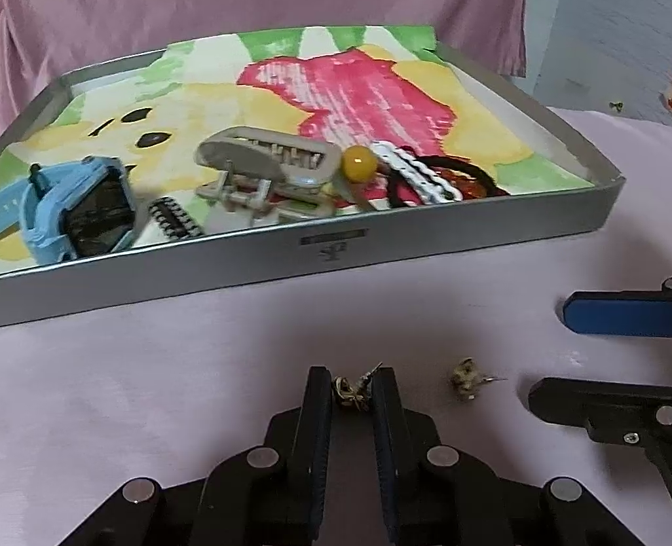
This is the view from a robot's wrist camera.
1. From the camera, how far is the silver tray located at (291, 261)?
The estimated depth of the silver tray located at (291, 261) from the camera is 146 mm.
2. The blue watch located at (75, 209) — depth?
The blue watch located at (75, 209) sits 125 mm from the camera.
3. What's the length of the vector from the small gold earring located at (354, 389) to the spot at (514, 63)?
The distance from the small gold earring located at (354, 389) to the spot at (514, 63) is 1286 mm.
